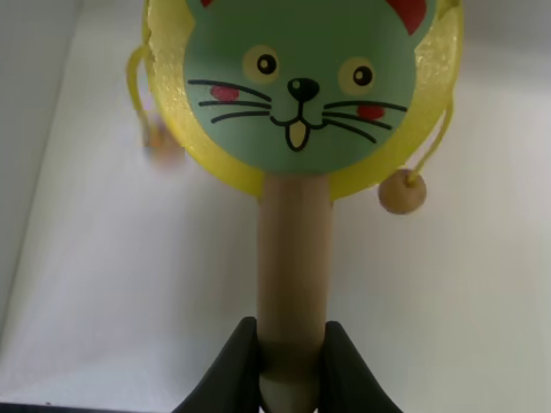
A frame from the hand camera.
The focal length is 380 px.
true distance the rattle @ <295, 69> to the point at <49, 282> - 12.2 cm
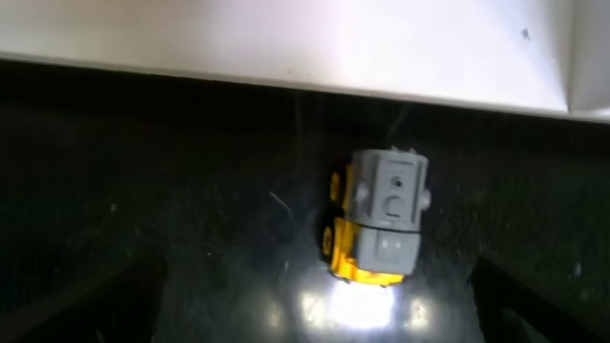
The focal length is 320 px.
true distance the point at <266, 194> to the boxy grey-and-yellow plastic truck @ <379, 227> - 9.9 cm
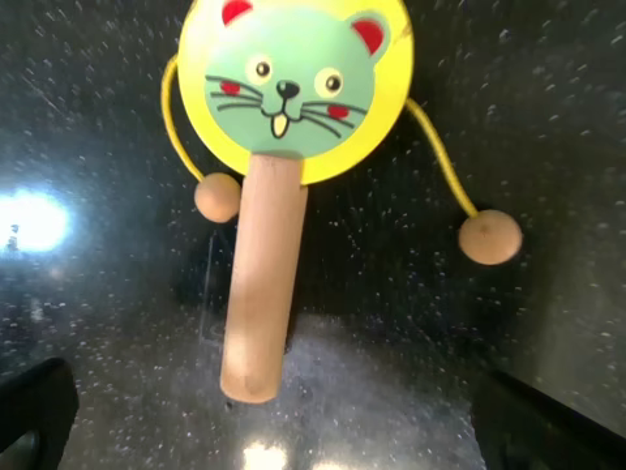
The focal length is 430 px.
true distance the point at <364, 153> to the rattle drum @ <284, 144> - 1.6 cm
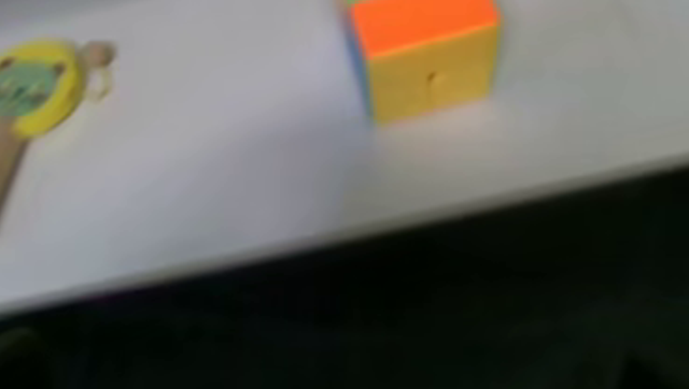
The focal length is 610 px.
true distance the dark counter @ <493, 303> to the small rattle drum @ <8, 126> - 24.4 cm
